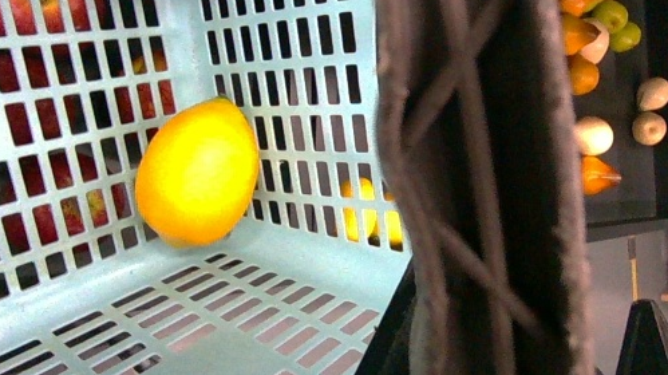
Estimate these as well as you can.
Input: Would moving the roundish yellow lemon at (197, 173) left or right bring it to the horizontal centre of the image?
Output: right
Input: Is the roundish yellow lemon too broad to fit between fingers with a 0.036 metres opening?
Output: yes
